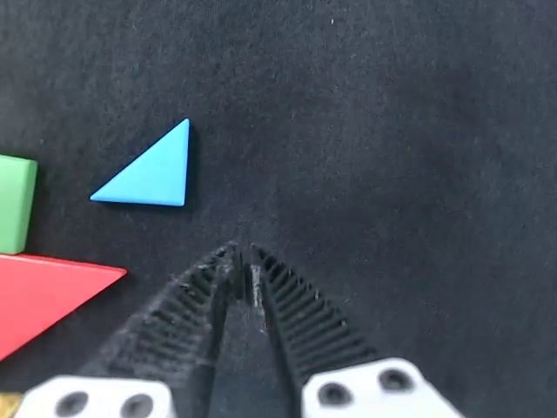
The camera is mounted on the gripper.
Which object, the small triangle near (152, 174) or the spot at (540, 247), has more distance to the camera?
the spot at (540, 247)
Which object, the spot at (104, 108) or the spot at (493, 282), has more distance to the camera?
the spot at (493, 282)
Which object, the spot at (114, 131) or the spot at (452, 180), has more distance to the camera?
the spot at (452, 180)
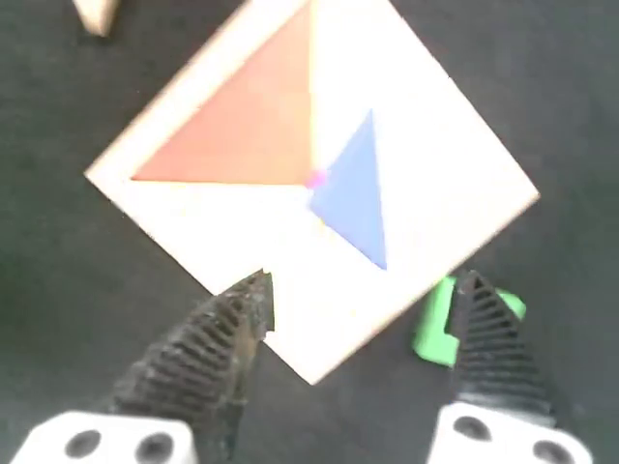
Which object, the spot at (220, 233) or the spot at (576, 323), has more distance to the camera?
the spot at (576, 323)
